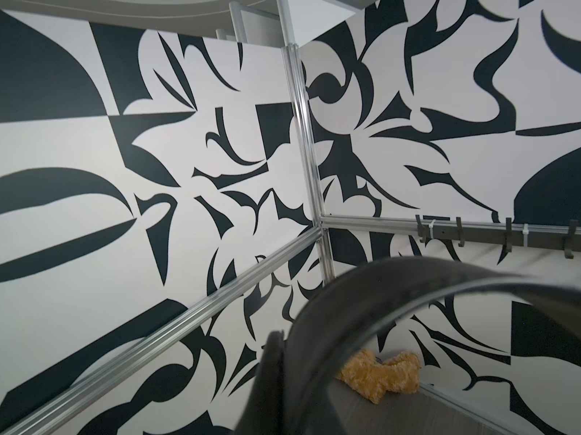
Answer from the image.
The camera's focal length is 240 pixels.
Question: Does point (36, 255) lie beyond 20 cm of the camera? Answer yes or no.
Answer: yes

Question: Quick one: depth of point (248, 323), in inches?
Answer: about 25.5 in

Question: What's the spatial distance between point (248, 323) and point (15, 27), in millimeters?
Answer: about 665 mm

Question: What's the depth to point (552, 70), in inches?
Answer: about 15.3 in

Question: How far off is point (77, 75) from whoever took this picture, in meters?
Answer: about 0.368 m

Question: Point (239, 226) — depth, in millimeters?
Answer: about 611 mm

